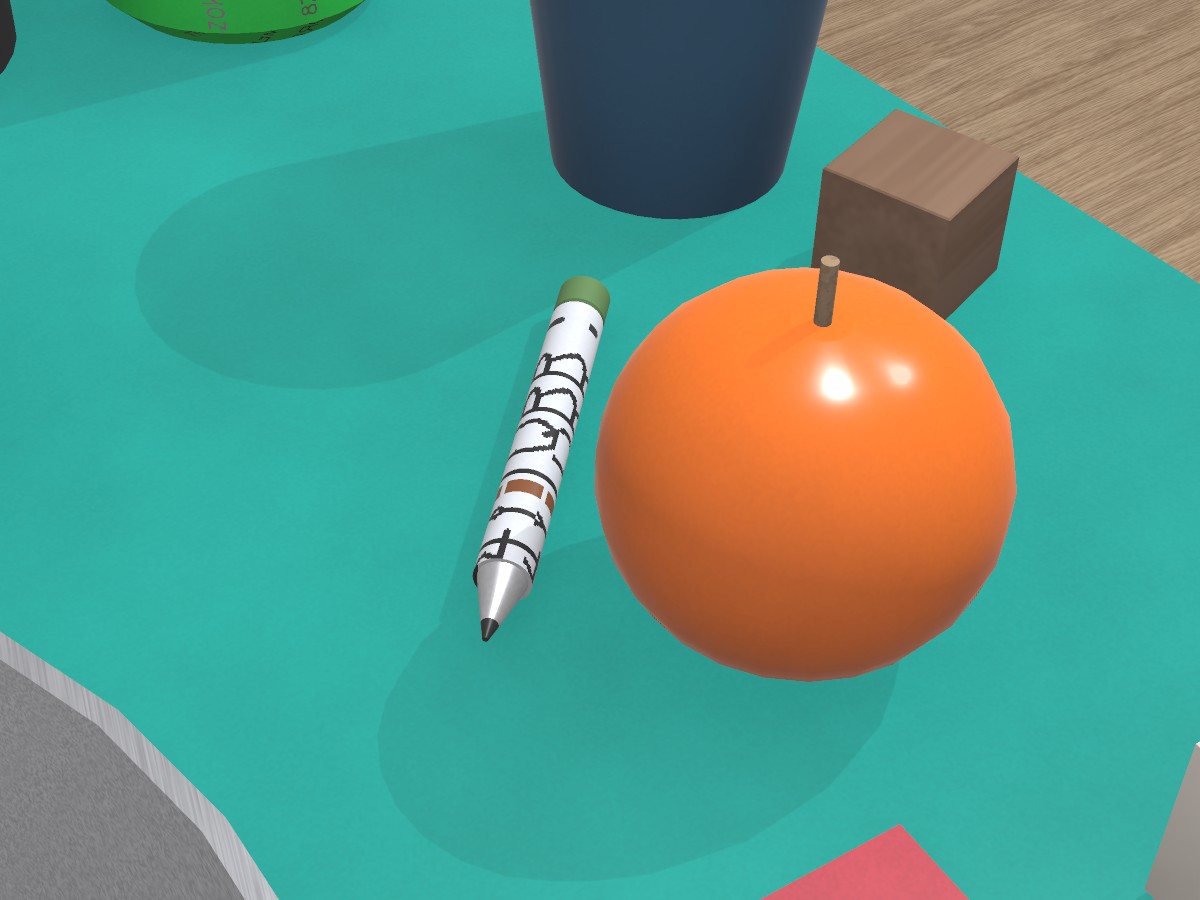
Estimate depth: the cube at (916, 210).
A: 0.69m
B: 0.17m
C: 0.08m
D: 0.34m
D
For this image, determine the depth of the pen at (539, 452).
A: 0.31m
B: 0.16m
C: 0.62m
A
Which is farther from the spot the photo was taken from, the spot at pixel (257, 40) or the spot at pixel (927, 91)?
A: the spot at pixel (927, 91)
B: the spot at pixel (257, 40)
A
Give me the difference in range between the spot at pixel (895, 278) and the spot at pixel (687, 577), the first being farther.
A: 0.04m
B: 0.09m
B
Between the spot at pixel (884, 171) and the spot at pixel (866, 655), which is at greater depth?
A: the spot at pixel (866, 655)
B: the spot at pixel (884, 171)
B
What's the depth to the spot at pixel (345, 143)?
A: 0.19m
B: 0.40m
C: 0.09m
B
